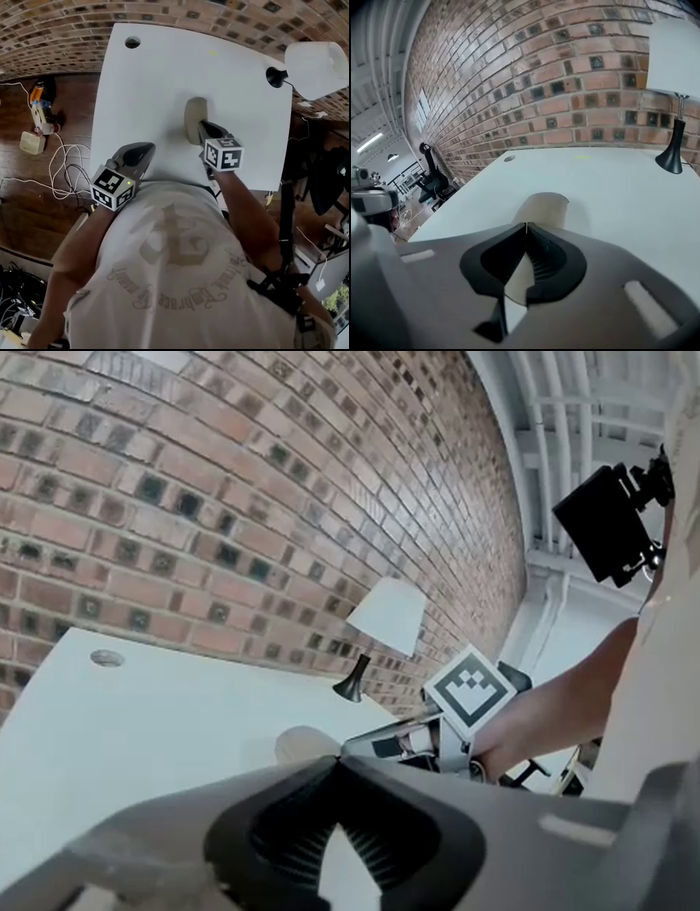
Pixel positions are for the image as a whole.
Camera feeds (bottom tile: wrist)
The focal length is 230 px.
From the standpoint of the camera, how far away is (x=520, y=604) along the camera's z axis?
2520 millimetres

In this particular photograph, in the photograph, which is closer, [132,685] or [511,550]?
[132,685]

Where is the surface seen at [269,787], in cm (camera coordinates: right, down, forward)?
(-2.8, 5.6, 7.0)

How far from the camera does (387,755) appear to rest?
0.748 feet

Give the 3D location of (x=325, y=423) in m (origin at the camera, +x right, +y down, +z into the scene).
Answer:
(-0.045, -0.498, 0.444)

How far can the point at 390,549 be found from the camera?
0.736 metres

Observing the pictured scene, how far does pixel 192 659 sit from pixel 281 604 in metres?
0.247

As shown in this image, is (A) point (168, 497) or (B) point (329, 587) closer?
(A) point (168, 497)

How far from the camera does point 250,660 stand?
54.6 cm

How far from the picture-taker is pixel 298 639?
625mm

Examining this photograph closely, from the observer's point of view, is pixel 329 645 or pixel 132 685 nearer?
pixel 132 685

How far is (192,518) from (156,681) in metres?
0.304

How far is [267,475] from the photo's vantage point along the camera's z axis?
1.367 ft

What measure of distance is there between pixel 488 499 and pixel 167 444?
1427mm

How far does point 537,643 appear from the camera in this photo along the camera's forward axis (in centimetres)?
225.3

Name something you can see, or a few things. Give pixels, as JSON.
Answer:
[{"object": "case", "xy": [302, 740]}]

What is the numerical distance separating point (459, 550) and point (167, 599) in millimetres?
1170

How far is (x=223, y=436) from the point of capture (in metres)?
0.328
